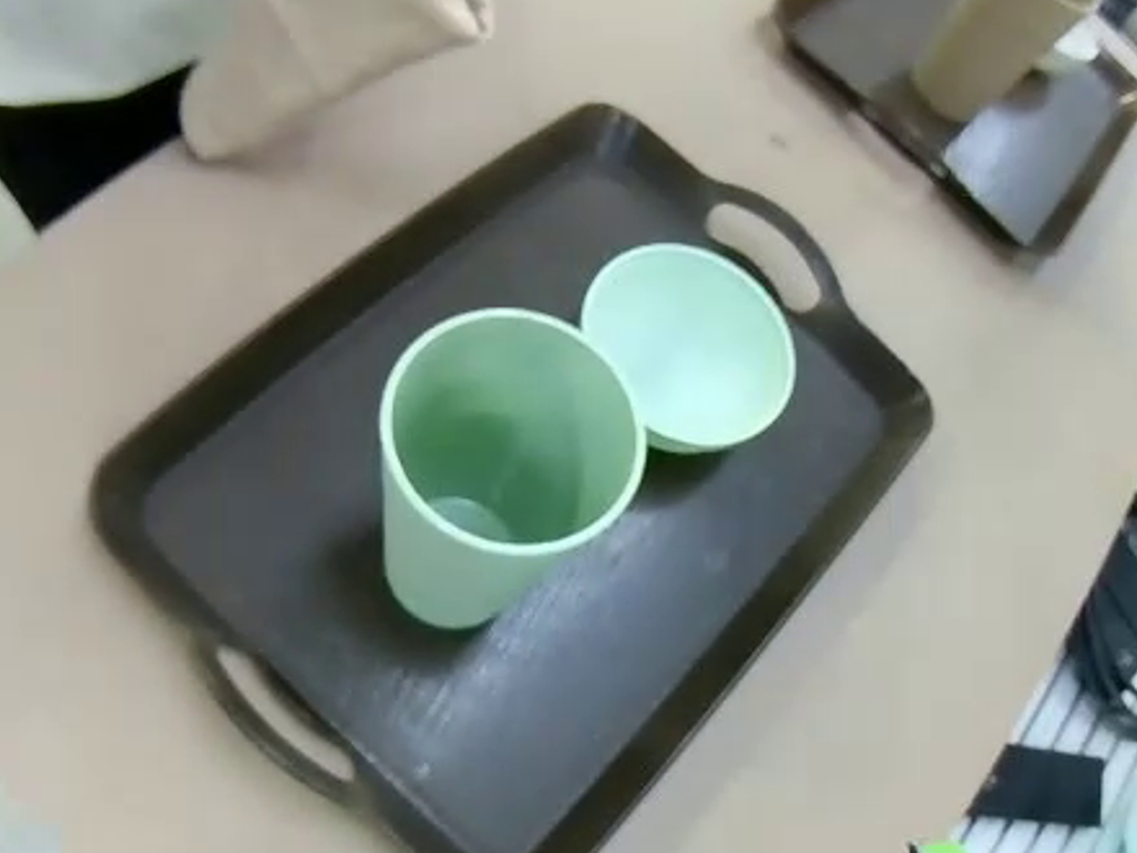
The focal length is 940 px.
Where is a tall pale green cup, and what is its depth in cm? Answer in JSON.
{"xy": [510, 425], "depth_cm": 37.7}
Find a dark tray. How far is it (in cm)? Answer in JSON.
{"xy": [505, 743], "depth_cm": 43.0}
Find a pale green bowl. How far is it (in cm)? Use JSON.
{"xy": [693, 334], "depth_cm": 48.6}
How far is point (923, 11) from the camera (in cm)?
70.5
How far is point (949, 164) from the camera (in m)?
0.615
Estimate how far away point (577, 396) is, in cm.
33.9
